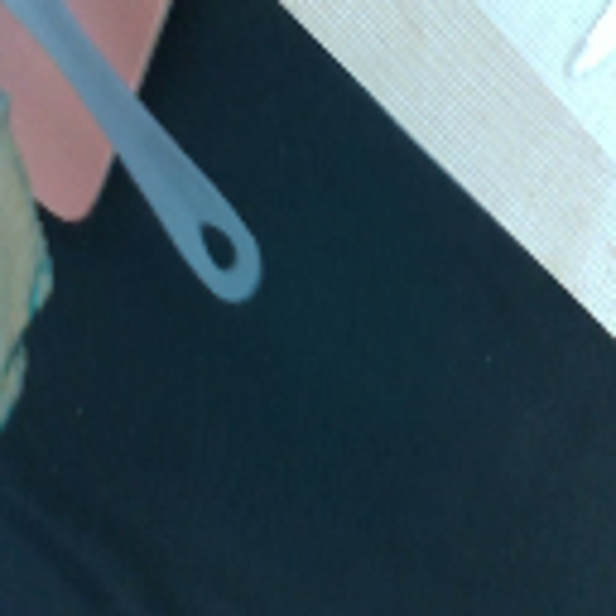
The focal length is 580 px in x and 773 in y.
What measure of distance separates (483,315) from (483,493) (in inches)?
3.12

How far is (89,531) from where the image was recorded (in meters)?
0.307

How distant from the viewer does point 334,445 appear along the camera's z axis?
0.305 metres

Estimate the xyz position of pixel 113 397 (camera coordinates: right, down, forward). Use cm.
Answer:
(-9.3, 3.0, 28.3)

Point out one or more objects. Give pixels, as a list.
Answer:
- long thin grey handle (156, 170)

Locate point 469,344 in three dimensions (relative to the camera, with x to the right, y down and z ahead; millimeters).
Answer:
(80, 11, 291)

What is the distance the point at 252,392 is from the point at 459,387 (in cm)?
10.5

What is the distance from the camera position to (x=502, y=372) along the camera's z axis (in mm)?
296

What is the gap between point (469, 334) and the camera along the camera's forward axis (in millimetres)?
289

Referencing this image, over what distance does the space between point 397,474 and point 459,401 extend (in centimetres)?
4.5

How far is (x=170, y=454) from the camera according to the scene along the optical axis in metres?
0.297

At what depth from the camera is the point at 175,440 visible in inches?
11.59

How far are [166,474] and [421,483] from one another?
13.4 centimetres

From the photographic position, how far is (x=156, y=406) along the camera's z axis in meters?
0.287

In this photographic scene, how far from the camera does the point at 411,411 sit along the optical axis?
0.301m
